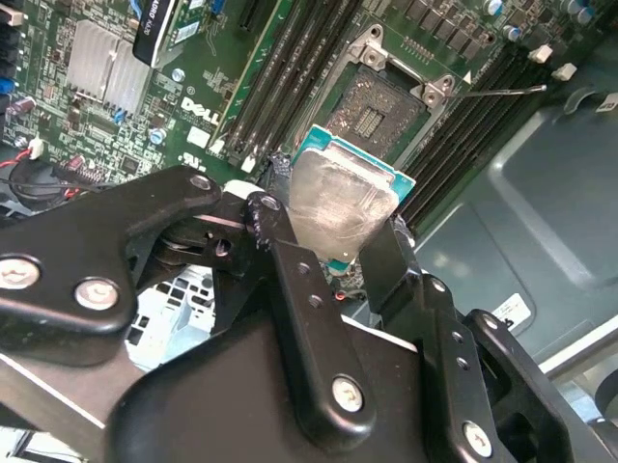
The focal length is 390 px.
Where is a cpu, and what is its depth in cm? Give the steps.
Pixel: (342, 198)
Opposite edges: (291, 176), (377, 228)
Size in pixels = √((377 − 291)² + (228 − 176)²) = 100 px
Physical size ≈ 4.0 cm
Depth = focal length × physical size / size in pixels = 390 × 4.0 / 100 = 15.6 cm
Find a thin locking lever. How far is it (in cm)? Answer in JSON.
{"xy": [501, 93], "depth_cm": 23.9}
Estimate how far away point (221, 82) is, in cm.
24.3
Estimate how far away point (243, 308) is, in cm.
9.4
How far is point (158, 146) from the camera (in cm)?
26.9
